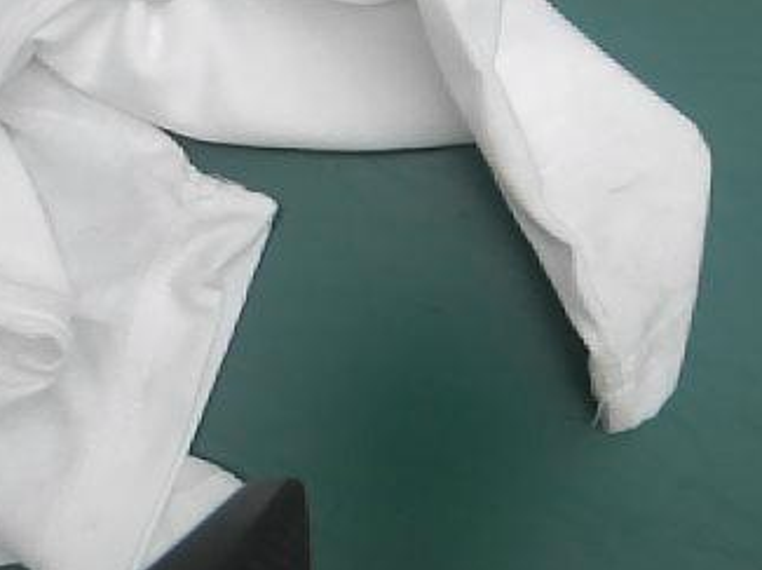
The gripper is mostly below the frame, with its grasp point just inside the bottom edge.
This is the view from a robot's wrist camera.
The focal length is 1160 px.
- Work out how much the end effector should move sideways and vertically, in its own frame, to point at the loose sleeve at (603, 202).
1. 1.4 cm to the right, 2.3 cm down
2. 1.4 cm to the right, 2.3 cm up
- 1. 1.4 cm to the right, 2.3 cm down
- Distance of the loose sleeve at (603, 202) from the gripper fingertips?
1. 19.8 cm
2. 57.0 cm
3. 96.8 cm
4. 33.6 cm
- 1. 19.8 cm
